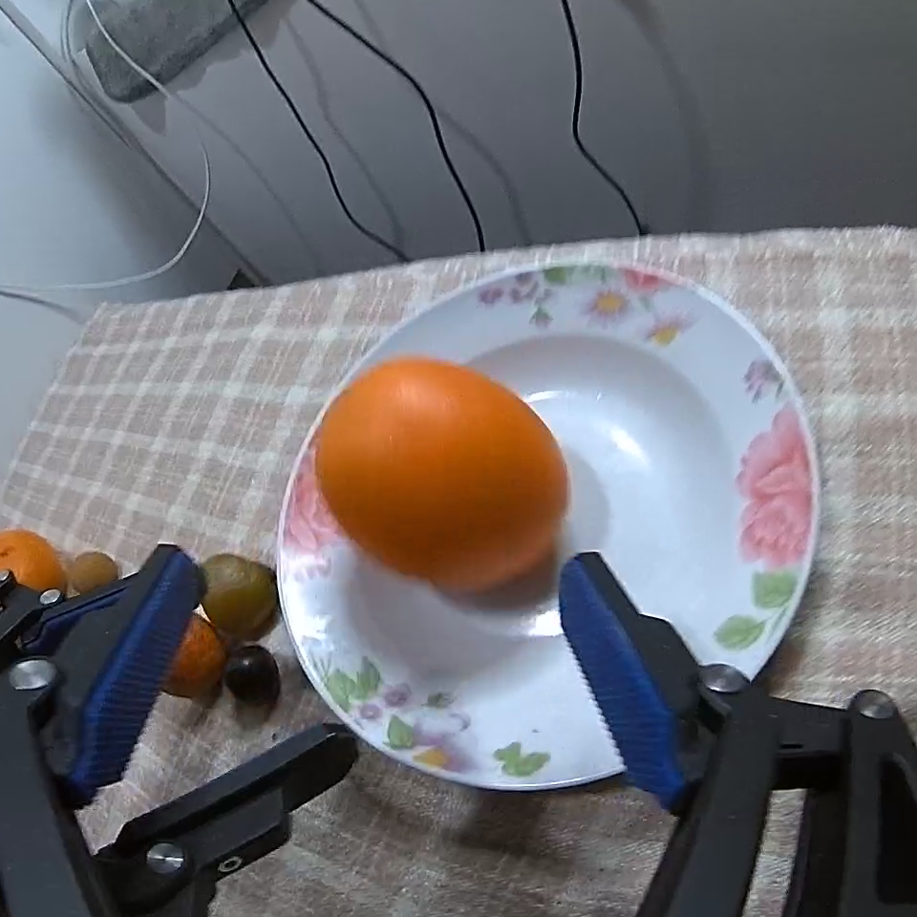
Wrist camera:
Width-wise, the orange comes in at 83 mm.
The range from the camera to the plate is 132 mm.
